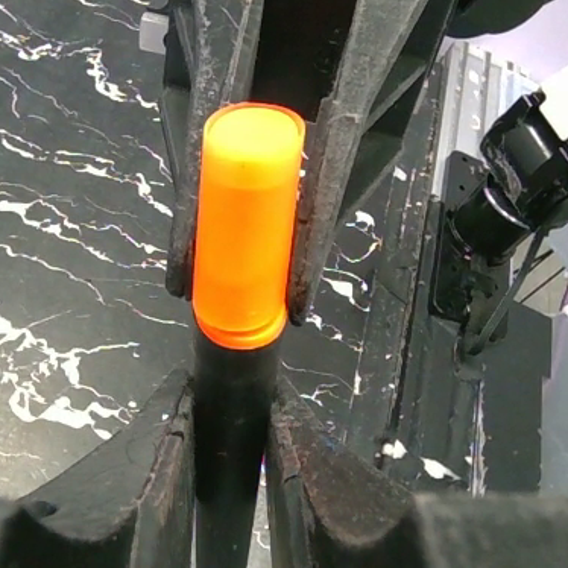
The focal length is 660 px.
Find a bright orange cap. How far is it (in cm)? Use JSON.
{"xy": [254, 134], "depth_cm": 9.4}
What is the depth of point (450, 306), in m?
0.542
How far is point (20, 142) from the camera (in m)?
0.501
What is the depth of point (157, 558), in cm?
6.5
